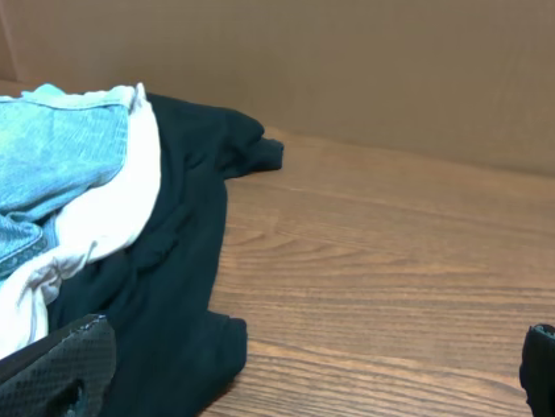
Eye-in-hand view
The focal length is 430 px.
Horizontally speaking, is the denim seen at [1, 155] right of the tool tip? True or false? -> False
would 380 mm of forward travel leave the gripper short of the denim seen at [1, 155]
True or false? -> False
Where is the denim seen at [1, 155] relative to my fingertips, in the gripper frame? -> Left: 260 mm, then down: 54 mm, then forward: 249 mm
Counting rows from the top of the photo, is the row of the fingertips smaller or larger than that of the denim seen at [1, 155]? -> Larger
